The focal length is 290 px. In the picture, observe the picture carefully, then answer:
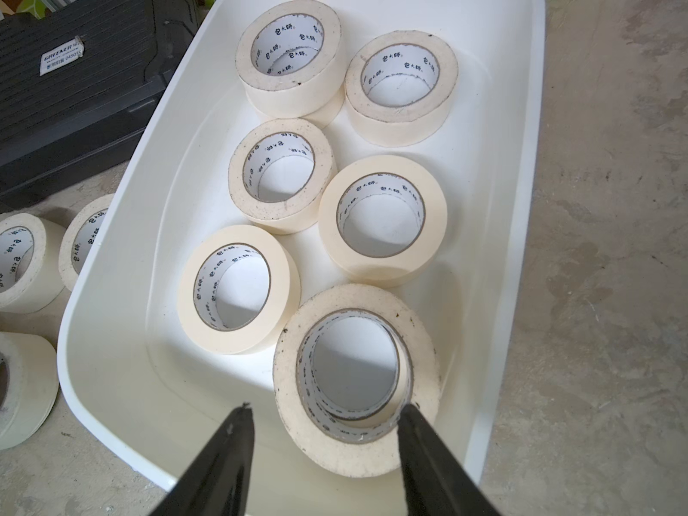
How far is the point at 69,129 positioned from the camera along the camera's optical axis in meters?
0.32

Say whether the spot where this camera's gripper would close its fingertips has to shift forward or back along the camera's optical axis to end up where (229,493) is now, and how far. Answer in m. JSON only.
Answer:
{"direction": "back", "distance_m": 0.019}

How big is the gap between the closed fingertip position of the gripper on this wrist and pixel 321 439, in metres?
0.11

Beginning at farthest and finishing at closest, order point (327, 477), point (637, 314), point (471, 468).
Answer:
point (637, 314), point (327, 477), point (471, 468)

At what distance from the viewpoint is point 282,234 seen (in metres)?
0.31

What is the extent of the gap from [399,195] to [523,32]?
0.517 feet

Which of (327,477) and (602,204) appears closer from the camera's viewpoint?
(327,477)

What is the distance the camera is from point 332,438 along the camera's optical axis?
0.620 ft

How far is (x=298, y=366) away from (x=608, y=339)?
0.834 ft

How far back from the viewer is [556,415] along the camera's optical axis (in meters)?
0.24

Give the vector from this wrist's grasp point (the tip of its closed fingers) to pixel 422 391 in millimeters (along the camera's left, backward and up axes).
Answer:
(-57, -95, -29)

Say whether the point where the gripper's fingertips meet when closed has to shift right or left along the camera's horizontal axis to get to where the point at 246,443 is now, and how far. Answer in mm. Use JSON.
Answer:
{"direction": "left", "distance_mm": 24}

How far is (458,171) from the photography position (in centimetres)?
31.1

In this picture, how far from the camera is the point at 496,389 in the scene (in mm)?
172

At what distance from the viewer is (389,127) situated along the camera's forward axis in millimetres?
299

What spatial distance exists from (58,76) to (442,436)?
0.56 m

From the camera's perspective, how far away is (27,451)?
28.6 cm

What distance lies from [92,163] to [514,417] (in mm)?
537

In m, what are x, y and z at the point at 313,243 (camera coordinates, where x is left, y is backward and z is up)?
(0.034, -0.309, 0.014)

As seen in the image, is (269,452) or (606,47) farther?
(606,47)

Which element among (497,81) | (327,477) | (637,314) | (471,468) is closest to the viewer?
(471,468)

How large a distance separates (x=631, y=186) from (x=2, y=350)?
656mm

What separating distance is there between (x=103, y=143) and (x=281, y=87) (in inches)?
9.66

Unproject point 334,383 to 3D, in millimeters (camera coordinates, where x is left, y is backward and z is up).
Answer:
(10, -265, -107)

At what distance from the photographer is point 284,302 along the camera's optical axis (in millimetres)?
256

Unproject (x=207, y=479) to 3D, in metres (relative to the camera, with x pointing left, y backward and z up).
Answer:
(0.031, -0.063, -0.047)
